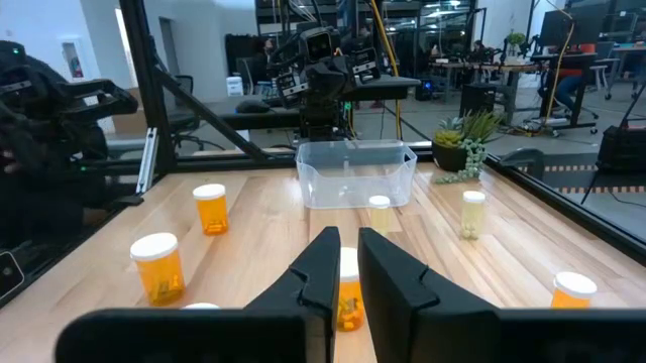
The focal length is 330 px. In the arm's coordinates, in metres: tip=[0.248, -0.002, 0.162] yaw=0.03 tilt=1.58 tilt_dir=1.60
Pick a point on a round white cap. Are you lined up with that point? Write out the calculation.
Round white cap: pixel (572, 282)
Going straight down, the gripper lands: below the image
Error right in the image ≈ 0.189 m
Error up in the image ≈ 0.123 m
Image right, in the arm's axes = (cos(yaw), sin(yaw)) = (cos(0.03), sin(0.03)) = (1.000, 0.030)
Image up, in the arm's axes = (-sin(yaw), cos(yaw)) = (-0.030, 1.000)
Move = error right × image right + error up × image up = 0.189 × (1.000, 0.030) + 0.123 × (-0.030, 1.000) = (0.185, 0.129) m
Goal = tip + move = (0.248, -0.002) + (0.185, 0.129) = (0.433, 0.127) m
Distance to move = √(0.185² + 0.129²) = 0.226 m
Lined up (within 0.02 m)? 0.226 ≥ 0.02, so no
